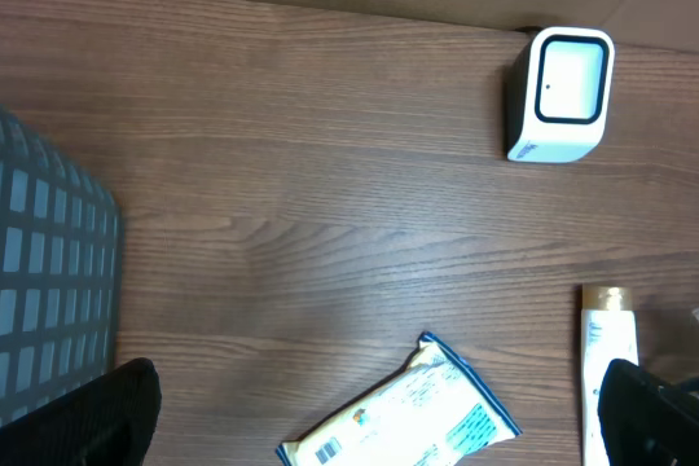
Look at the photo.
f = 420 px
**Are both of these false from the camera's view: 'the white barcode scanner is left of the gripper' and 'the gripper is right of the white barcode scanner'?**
yes

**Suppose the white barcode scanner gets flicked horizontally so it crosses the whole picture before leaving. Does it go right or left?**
left

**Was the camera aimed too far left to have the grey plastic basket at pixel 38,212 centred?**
no

